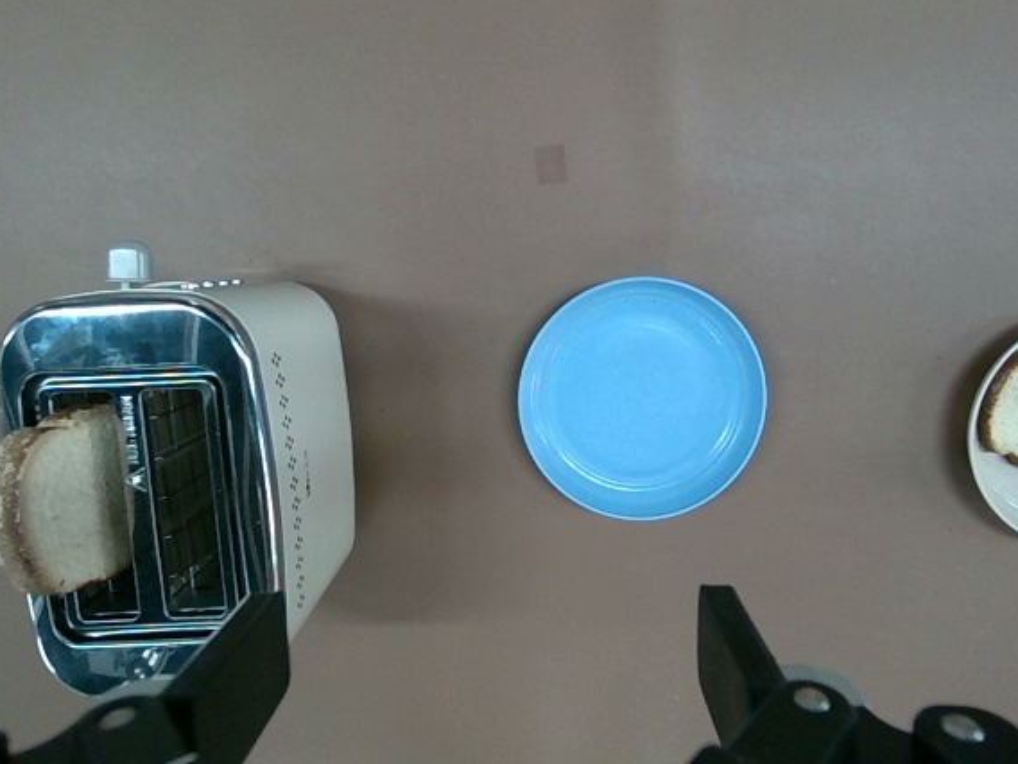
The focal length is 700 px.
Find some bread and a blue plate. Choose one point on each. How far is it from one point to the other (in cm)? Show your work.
Bread: at (60, 490), depth ≈ 37.9 cm
Blue plate: at (640, 379), depth ≈ 57.1 cm
Gap across the image ≈ 35.0 cm
Depth gap = 57.1 − 37.9 = 19.2 cm
Straight-line distance = √(gap across the image² + depth gap²) = √(35.0² + 19.2²) = 39.9 cm
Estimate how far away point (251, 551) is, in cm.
41.2
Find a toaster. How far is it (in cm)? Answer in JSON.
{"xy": [219, 373], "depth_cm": 39.4}
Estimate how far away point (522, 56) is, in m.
0.544
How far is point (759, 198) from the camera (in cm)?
55.9
